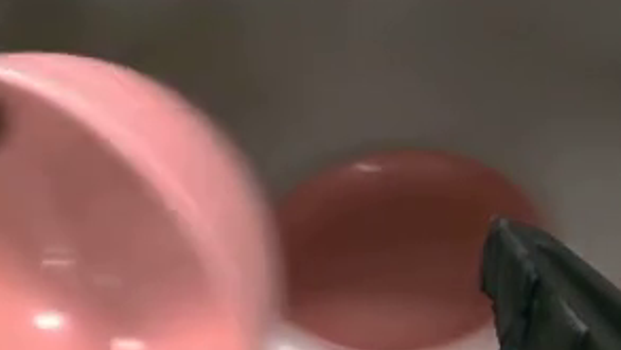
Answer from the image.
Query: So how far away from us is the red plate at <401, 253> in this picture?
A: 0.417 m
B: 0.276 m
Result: A
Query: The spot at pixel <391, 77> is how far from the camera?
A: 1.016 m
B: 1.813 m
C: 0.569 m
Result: C
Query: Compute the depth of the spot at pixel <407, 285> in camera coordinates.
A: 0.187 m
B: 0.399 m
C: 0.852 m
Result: B
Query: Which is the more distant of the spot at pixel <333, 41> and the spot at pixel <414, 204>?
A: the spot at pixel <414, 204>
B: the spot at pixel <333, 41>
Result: B
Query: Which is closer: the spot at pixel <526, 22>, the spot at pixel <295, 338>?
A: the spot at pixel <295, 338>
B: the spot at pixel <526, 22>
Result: A
